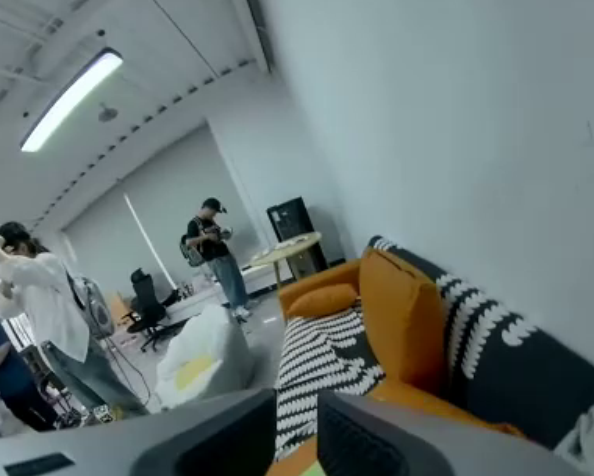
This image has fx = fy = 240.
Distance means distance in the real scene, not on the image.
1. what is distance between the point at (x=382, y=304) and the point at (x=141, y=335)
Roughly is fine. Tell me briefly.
roughly 4127 millimetres
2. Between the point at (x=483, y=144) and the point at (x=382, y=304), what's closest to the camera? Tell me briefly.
It's the point at (x=483, y=144).
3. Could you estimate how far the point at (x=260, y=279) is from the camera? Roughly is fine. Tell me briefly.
Somewhere near 3112 millimetres.
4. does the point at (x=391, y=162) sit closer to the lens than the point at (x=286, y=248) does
Yes.
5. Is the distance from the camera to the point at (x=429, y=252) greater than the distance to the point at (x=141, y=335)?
No.
